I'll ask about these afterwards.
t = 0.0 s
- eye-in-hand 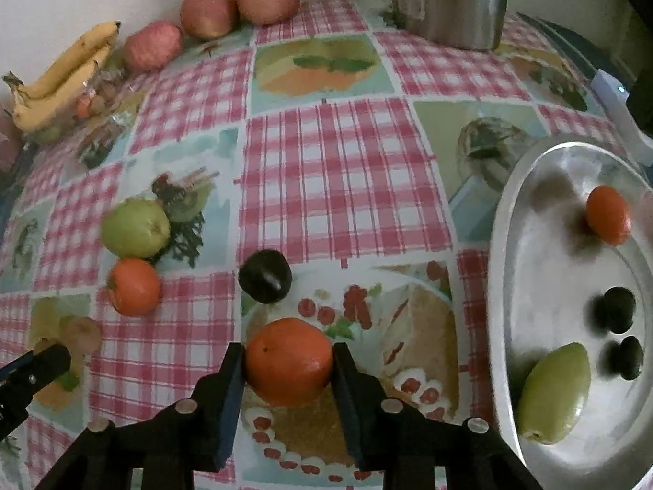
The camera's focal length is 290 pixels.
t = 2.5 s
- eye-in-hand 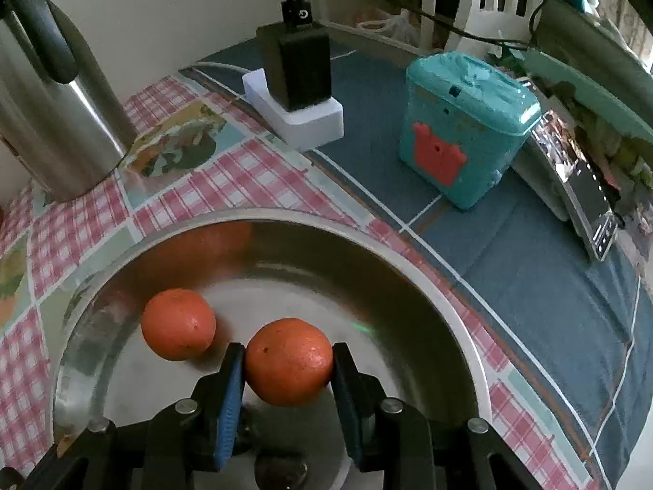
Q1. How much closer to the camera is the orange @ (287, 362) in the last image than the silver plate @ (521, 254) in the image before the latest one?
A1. 2.1 cm

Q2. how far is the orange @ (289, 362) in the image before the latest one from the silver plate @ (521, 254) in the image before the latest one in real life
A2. 13.7 cm

